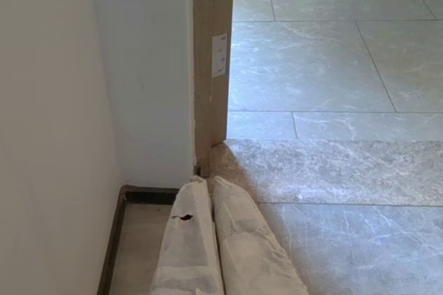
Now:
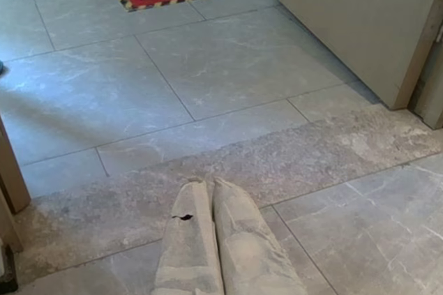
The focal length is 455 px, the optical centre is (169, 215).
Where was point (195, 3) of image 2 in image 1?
[429, 2]
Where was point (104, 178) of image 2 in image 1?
[293, 139]
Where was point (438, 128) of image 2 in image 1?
out of view
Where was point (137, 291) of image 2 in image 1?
[299, 239]
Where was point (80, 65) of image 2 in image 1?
[295, 38]
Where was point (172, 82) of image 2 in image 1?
[383, 71]
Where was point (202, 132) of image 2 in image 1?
[401, 124]
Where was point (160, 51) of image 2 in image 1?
[378, 41]
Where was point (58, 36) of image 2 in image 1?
[280, 9]
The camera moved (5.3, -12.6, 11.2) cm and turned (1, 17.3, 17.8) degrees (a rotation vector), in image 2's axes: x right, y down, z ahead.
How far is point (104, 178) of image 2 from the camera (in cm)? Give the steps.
In image 1: (293, 139)
Lens distortion: small
Without the rotation = (293, 139) rotated by (-1, -17.3, -17.8) degrees = (128, 137)
Parallax in y = 137 - 178 = -41 px
Pixels from centre = 137 - 215 = -78 px
Depth = (focal length * move down - pixels from centre * move ahead) / parallax = (455 * (-12.6) - (-78) * 11.2) / (-41) = (-5733 - (-873.6)) / (-41) = -4859.4 / (-41) = 118.5 cm
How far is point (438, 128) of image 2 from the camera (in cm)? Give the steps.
In image 1: out of view, so can't triangulate
Depth: about 125.1 cm
